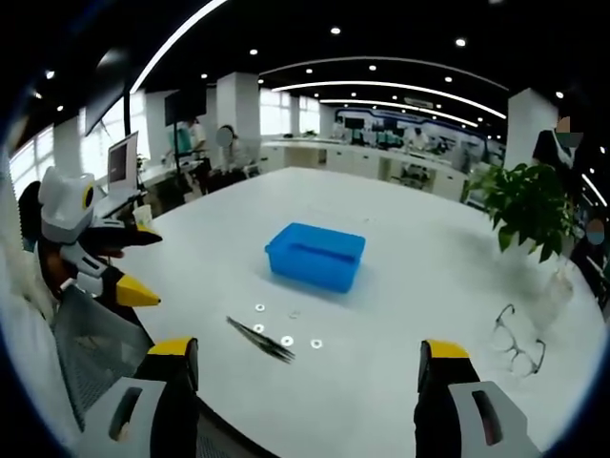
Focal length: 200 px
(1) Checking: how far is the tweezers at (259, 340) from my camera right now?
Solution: 0.257 m
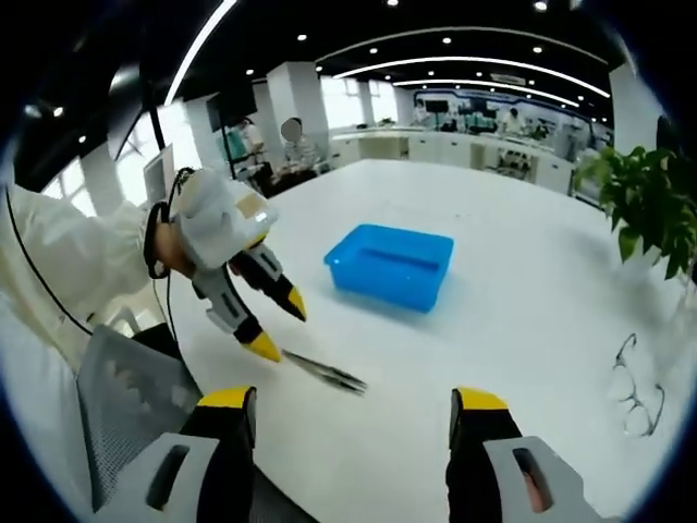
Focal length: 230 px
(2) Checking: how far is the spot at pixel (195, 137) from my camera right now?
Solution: 2.946 m
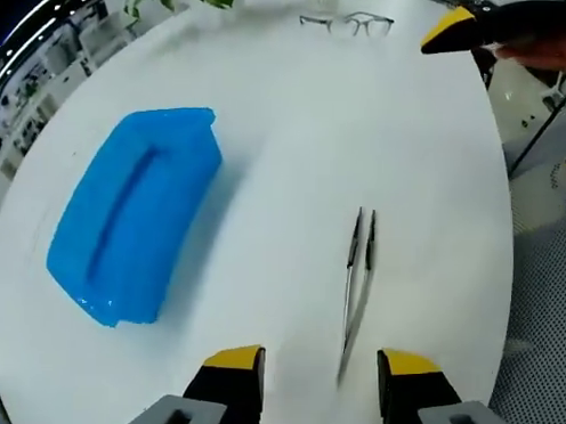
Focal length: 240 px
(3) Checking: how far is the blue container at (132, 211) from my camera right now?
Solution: 0.197 m
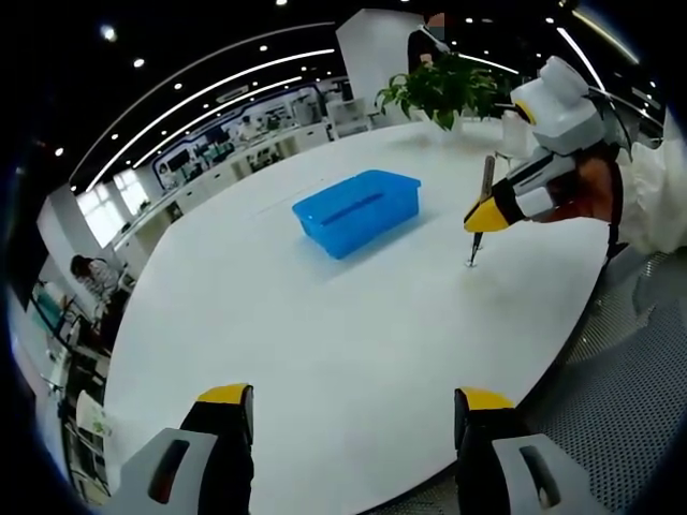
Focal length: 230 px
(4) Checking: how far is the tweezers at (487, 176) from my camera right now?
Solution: 0.169 m
